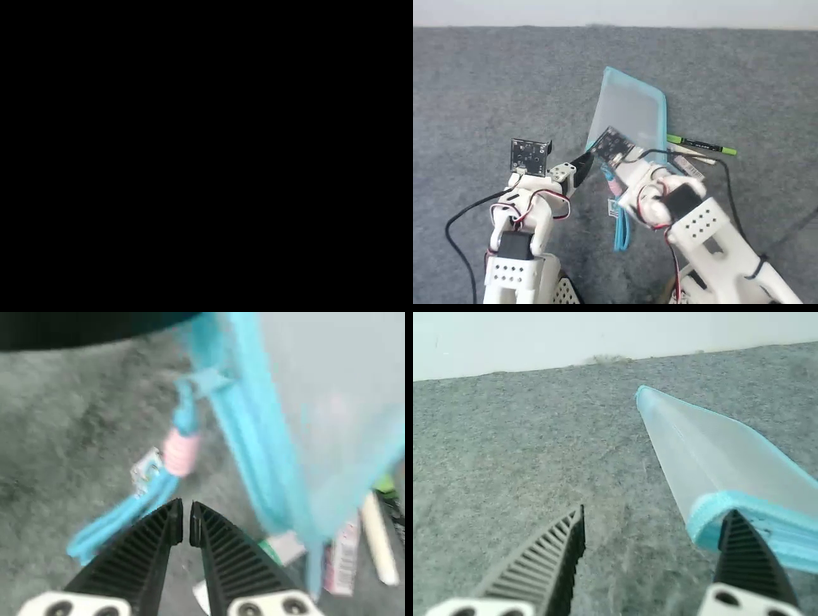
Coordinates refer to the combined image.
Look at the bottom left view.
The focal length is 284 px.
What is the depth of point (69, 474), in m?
0.188
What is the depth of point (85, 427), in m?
0.189
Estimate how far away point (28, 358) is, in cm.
18.5
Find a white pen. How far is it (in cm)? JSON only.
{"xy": [380, 540], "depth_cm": 20.8}
